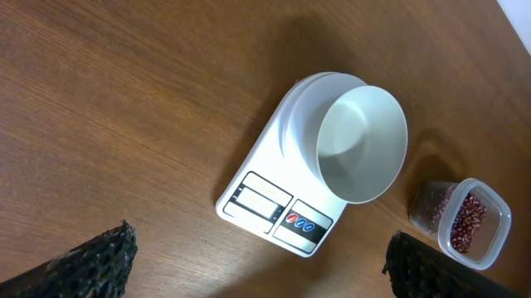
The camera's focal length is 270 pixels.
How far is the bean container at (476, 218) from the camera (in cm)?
45.6
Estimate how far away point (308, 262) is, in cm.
37.2
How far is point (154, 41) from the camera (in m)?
0.257
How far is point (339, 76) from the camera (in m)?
0.304
